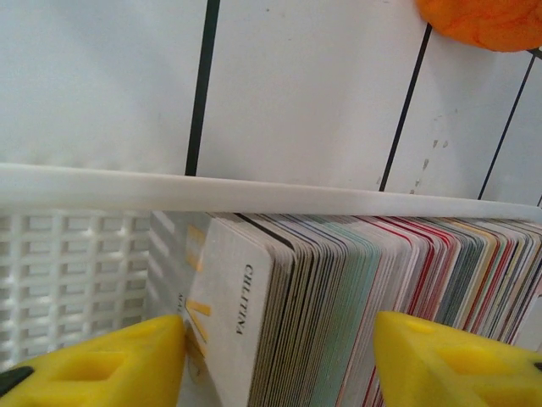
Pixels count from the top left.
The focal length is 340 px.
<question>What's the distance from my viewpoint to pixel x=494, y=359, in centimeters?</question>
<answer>The depth is 6.4 cm.</answer>
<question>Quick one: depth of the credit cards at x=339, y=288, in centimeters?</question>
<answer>It's 8.5 cm away.</answer>
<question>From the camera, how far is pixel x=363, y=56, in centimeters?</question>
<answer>It's about 13.5 cm away.</answer>
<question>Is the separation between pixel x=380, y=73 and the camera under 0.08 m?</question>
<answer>Nope.</answer>
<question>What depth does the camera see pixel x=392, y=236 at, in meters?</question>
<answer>The camera is 0.097 m from pixel x=392, y=236.</answer>
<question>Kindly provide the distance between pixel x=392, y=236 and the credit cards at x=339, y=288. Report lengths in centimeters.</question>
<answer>My estimate is 2.5 cm.</answer>
